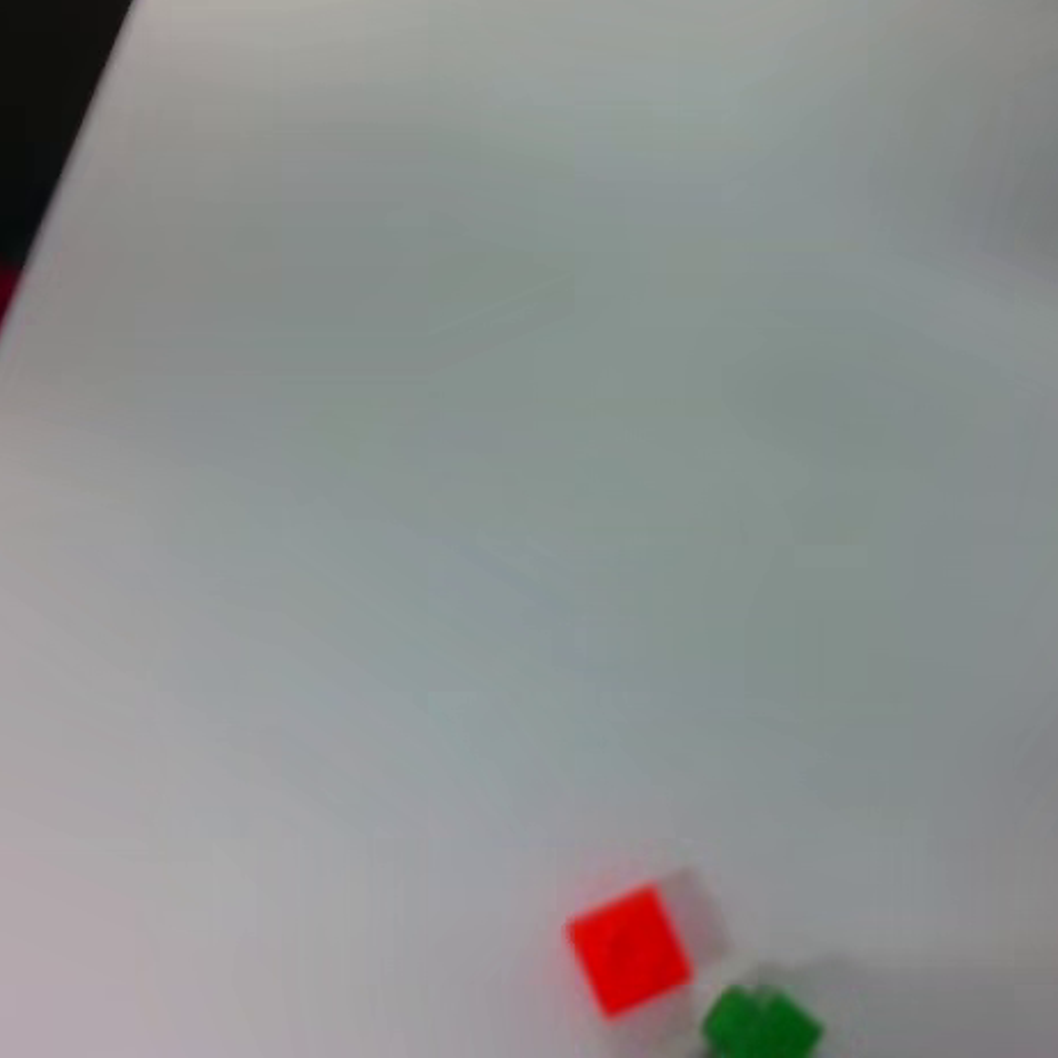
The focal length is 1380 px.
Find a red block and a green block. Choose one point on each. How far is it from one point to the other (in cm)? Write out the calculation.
Red block: at (628, 944), depth ≈ 21.7 cm
Green block: at (749, 1024), depth ≈ 21.1 cm
Gap across the image ≈ 2.1 cm
Depth gap = 21.7 - 21.1 = 0.6 cm
Straight-line distance = sqrt(gap across the image^2 + depth gap^2) = sqrt(2.1^2 + 0.6^2) = 2.2 cm
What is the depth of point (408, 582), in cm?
23.8
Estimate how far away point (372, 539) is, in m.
0.239
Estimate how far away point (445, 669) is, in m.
0.234
